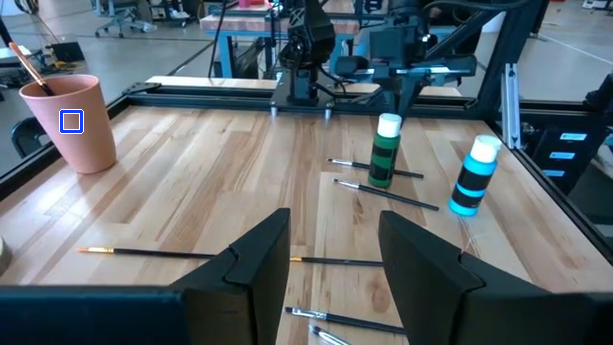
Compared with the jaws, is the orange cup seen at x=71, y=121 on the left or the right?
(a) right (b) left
(b)
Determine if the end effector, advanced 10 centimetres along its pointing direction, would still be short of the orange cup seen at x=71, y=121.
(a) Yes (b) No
(a)
